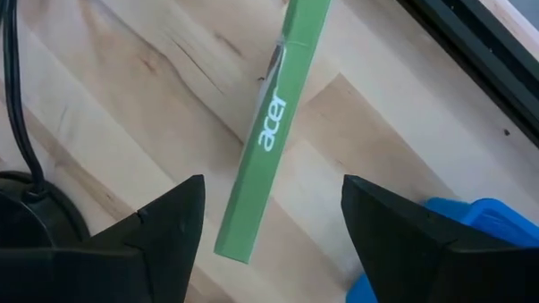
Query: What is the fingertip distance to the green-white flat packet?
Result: 2.4cm
